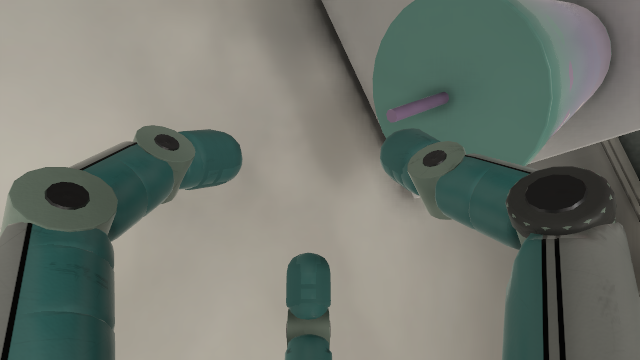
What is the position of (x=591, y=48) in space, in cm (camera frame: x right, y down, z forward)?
(17.6, -8.5, 23.9)

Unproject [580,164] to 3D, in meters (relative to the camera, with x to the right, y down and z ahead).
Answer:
(0.547, -0.033, 0.774)

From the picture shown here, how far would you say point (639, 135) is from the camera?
2.743ft

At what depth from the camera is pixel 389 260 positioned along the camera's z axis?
474 mm

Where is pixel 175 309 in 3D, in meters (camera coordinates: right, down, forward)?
(-0.134, 0.120, 0.343)

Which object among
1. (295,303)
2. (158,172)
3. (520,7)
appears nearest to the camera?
(158,172)

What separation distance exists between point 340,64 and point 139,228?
1.106 feet

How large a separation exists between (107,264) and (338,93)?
1.519 ft

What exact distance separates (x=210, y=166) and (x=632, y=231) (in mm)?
1006

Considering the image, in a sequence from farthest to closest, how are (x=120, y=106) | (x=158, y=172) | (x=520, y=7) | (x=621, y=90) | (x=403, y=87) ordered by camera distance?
(x=120, y=106) → (x=621, y=90) → (x=403, y=87) → (x=520, y=7) → (x=158, y=172)

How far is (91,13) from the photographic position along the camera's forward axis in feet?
1.232

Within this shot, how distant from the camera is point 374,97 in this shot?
0.285 m

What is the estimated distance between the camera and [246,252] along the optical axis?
388mm

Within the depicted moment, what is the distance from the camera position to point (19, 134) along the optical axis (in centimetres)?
32.0

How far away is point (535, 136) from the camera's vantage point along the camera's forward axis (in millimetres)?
201

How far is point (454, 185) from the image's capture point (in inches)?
3.58

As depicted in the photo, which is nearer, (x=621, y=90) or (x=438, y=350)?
(x=621, y=90)

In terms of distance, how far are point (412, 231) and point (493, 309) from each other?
0.179 meters

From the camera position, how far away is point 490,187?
0.272 feet

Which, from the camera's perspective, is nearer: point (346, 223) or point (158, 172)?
point (158, 172)

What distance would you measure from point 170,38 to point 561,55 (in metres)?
0.375

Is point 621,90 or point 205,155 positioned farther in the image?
point 621,90
